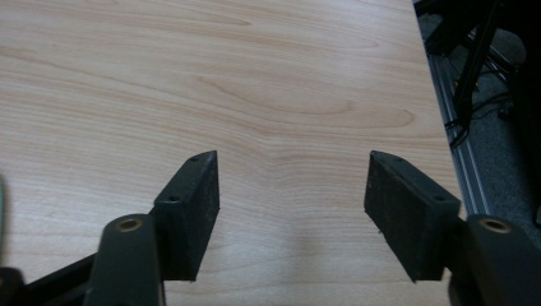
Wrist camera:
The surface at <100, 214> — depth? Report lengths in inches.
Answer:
5 in.
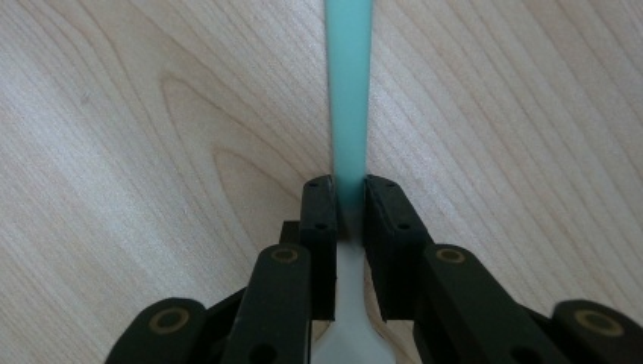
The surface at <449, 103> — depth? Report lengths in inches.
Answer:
4 in.
